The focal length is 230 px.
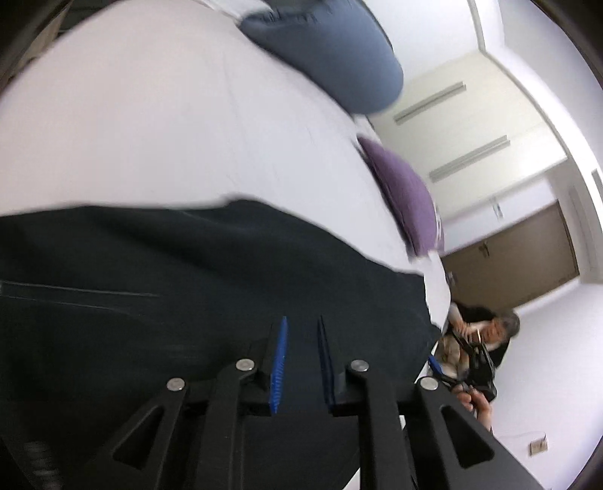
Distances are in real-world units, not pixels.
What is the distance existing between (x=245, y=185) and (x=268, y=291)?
11.7 cm

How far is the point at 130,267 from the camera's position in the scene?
105mm

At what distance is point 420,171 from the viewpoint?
79.49 inches

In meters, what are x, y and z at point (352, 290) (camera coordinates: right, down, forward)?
(0.059, 0.036, 0.260)

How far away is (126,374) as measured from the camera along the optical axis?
81 millimetres

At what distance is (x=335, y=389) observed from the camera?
0.072 meters

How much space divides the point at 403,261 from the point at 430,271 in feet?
1.024

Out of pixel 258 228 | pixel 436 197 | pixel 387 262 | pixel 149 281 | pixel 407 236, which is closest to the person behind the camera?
pixel 149 281

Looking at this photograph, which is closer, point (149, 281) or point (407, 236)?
point (149, 281)

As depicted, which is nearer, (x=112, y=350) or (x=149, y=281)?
(x=112, y=350)

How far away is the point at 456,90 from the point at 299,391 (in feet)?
9.719

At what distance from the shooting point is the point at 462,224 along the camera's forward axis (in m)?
2.043

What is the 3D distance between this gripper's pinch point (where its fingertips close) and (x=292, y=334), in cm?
5.5

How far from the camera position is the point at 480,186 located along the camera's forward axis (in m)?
1.660

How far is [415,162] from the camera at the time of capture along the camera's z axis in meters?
2.040

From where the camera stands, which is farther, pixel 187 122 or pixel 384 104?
pixel 384 104

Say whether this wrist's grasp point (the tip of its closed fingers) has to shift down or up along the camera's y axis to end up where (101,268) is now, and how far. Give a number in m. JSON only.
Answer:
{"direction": "up", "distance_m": 0.029}

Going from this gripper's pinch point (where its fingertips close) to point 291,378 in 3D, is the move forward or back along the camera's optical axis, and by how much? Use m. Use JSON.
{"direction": "forward", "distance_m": 0.033}

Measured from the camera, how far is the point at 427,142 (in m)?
1.926

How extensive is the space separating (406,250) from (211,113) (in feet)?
1.825

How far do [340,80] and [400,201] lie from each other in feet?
1.903

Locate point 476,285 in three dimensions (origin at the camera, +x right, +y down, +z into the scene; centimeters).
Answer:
(189.1, 28.8, 197.9)

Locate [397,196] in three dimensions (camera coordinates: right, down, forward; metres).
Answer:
(0.267, -0.172, 0.591)

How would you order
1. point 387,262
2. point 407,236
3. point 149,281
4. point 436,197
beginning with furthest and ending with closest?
point 436,197, point 407,236, point 387,262, point 149,281

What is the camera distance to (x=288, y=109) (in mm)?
401

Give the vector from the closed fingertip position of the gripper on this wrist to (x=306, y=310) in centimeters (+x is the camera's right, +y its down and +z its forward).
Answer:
(0.4, 0.9, 6.6)

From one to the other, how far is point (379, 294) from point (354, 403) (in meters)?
0.262
